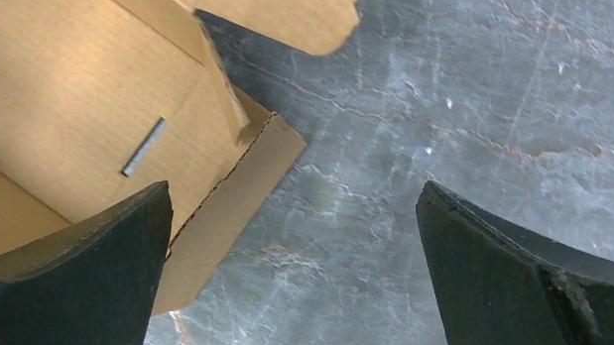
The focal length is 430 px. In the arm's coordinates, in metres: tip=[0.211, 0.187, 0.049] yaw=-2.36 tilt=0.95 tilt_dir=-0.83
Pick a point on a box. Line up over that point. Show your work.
Box: pixel (60, 96)
Spot straight below the gripper: (289, 185)
Gap right in the picture ≈ -0.098 m
Gap up in the picture ≈ 0.038 m
Picture right, in the arm's axes = (cos(yaw), sin(yaw)) = (cos(-2.36), sin(-2.36)) = (-0.710, -0.704)
Picture up, in the arm's axes = (-sin(yaw), cos(yaw)) = (0.704, -0.710)
Move = gap right × picture right + gap up × picture up = -0.098 × (-0.710, -0.704) + 0.038 × (0.704, -0.710) = (0.096, 0.042) m
New position = tip + move = (0.211, 0.187) + (0.096, 0.042) = (0.307, 0.229) m
Distance to move = √(0.096² + 0.042²) = 0.105 m
Lined up already (within 0.02 m)? 0.105 ≥ 0.02, so no
